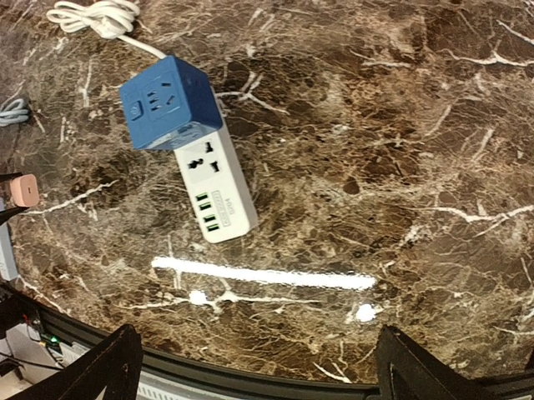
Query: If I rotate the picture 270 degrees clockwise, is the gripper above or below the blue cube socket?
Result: above
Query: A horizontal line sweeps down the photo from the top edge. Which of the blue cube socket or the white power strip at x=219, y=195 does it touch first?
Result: the blue cube socket
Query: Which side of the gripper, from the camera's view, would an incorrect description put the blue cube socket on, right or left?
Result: right
